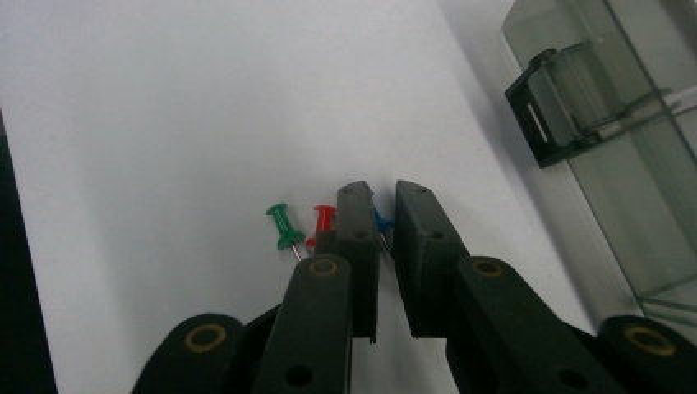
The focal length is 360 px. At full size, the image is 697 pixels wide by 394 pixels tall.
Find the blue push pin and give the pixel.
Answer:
(380, 222)

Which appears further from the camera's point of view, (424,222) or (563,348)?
(424,222)

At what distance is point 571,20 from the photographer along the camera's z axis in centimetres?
8.2

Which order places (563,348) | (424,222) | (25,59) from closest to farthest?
1. (563,348)
2. (424,222)
3. (25,59)

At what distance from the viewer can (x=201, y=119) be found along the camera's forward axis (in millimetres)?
121

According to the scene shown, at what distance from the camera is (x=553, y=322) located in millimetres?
54

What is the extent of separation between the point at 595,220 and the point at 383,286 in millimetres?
67

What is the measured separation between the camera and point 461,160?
0.114 meters

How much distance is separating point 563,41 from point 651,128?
0.029 meters

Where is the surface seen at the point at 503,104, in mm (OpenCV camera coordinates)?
(51, -30, 116)

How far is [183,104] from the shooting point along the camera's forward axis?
0.122 meters

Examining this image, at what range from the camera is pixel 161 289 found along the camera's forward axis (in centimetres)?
11.3

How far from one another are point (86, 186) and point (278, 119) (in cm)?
6.9

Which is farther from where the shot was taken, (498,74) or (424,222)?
(498,74)

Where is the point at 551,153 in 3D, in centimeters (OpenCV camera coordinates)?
(5.6, -1.2, 9.8)

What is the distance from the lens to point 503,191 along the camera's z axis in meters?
0.111

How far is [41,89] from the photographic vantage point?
126 millimetres

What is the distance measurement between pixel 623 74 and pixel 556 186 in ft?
0.140
